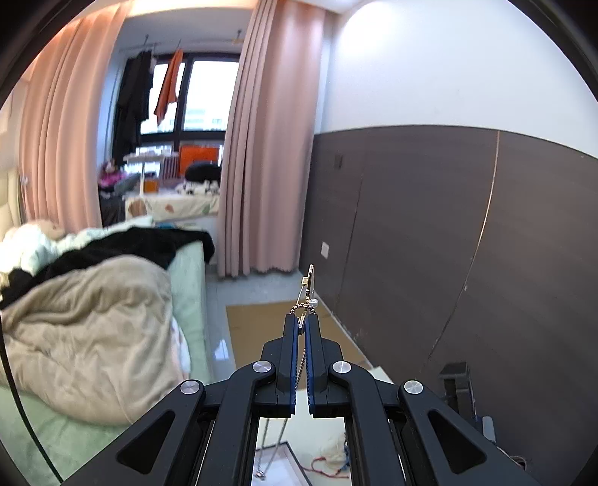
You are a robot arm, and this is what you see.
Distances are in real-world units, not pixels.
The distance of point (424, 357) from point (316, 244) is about 115.3 centimeters.
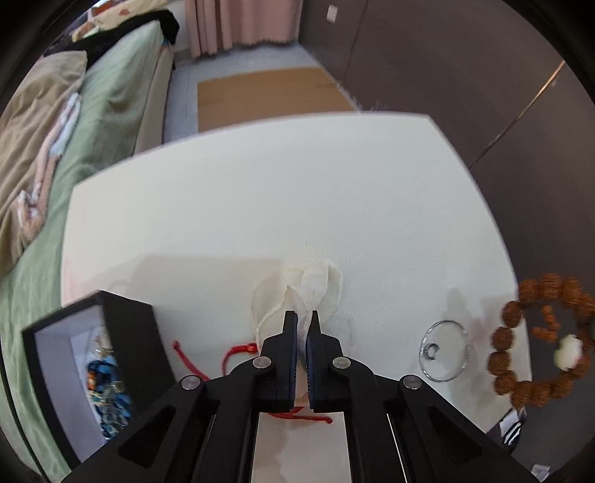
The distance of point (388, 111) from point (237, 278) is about 87.2 centimeters.
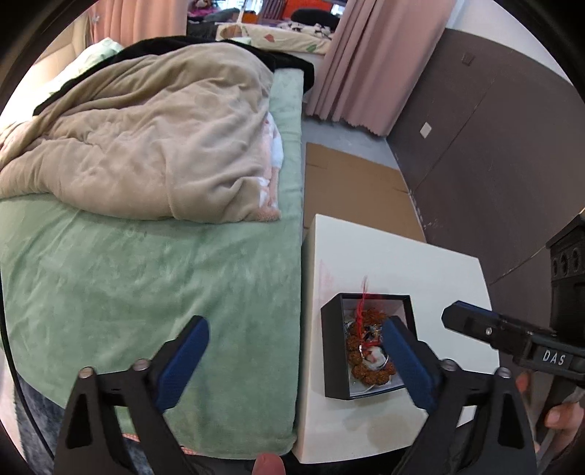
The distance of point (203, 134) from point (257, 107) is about 21.5 centimeters.
